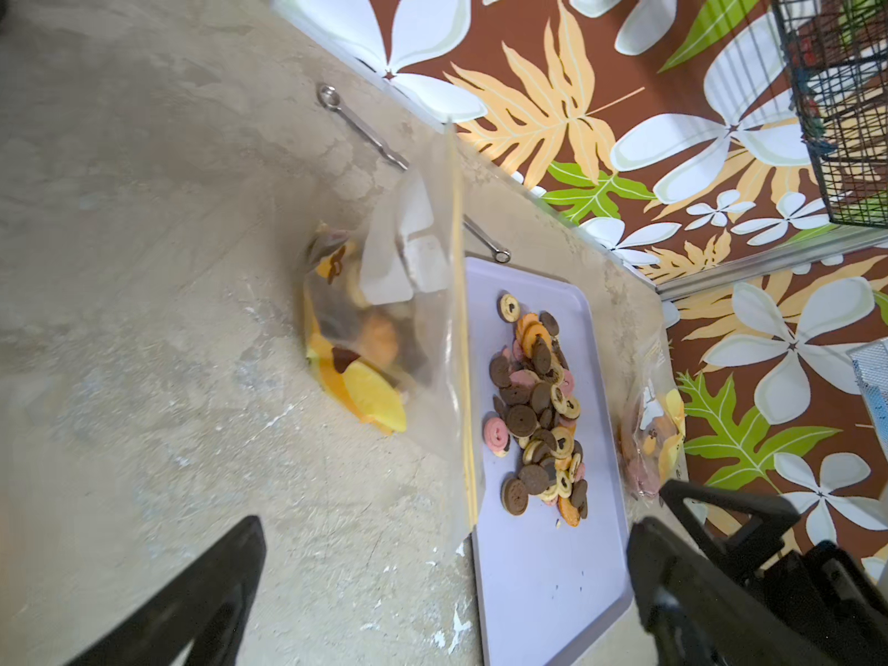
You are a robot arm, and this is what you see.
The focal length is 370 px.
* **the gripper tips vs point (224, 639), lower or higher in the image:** higher
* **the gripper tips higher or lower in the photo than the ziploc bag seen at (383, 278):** lower
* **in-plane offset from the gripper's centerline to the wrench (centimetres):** left 10.5, then up 11.1
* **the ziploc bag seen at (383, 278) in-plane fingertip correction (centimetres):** left 3.2, then up 2.5
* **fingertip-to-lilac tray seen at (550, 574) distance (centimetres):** 35.8
